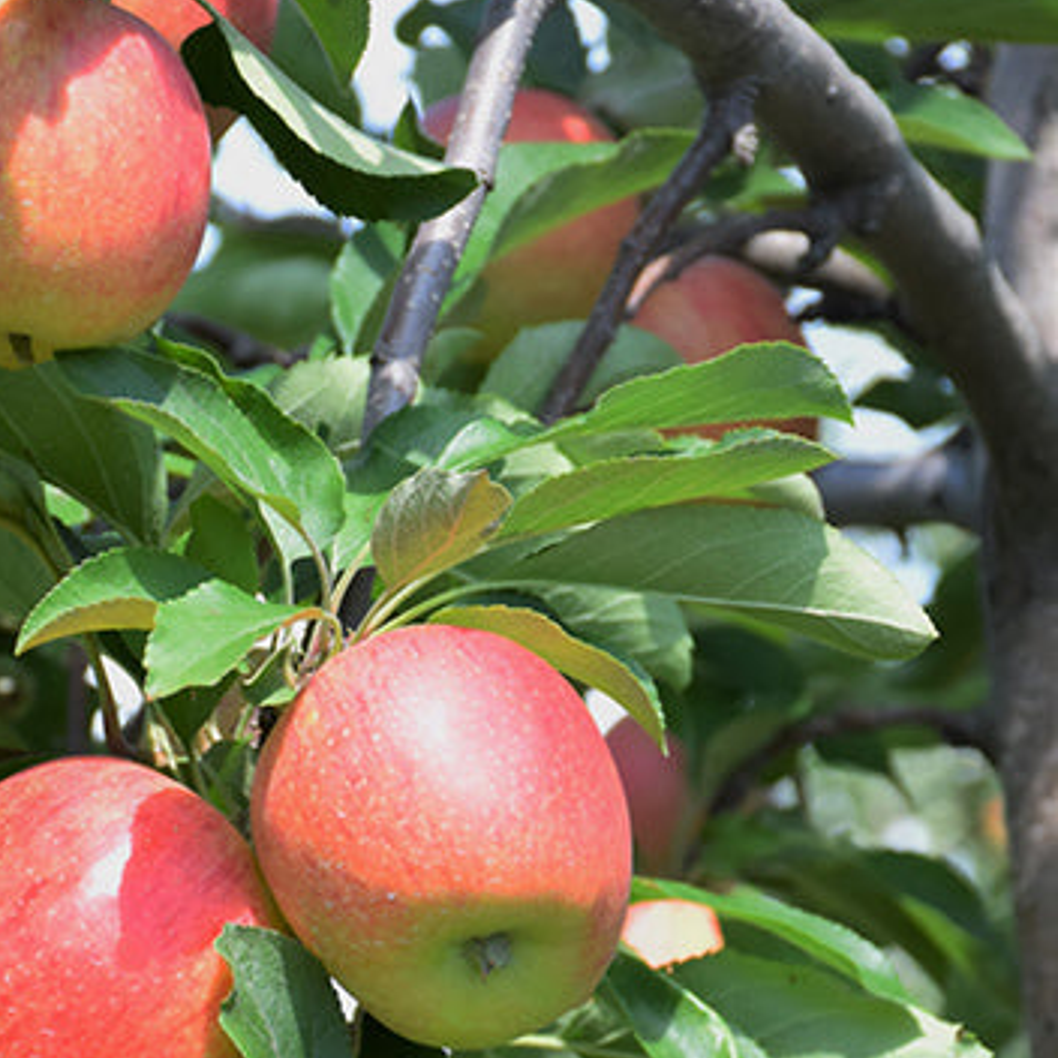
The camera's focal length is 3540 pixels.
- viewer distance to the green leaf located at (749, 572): 27 inches
